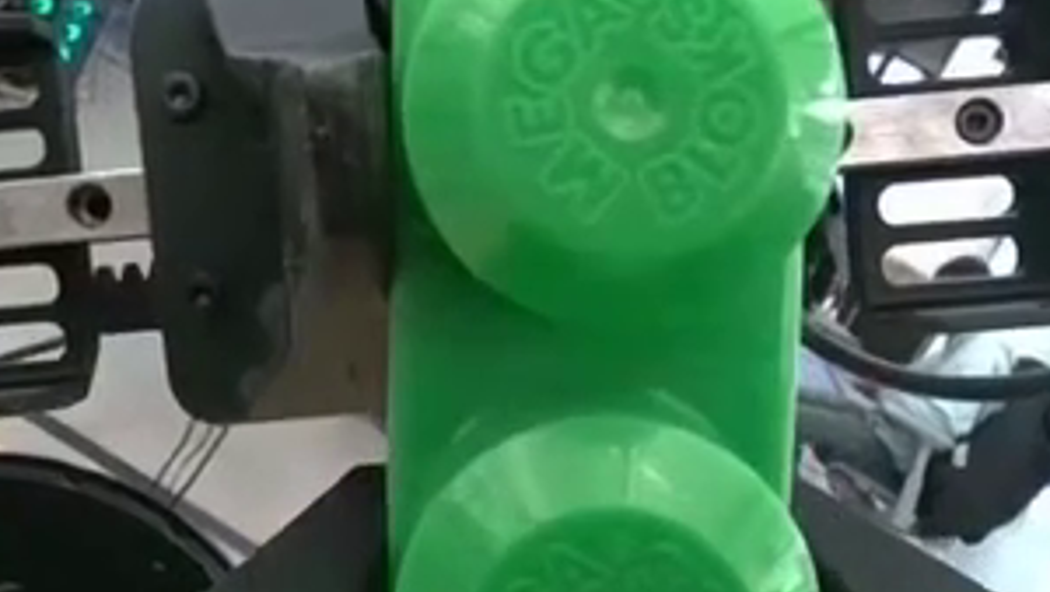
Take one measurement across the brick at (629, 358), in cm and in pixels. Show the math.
Physical span: about 2.9 cm
Opposite edges: (390, 357), (792, 360)
Span in pixels = sqrt((792 - 390)^2 + (360 - 357)^2) = 402 px
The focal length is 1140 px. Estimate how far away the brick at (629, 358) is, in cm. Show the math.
Depth = focal length * physical span / span in pixels = 1140 * 2.9 / 402 = 8.2 cm
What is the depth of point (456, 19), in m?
0.07
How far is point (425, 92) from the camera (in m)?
0.07
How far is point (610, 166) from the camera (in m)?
0.07
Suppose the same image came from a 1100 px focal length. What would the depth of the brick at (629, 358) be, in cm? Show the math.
Depth = focal length * physical span / span in pixels = 1100 * 2.9 / 402 = 7.9 cm
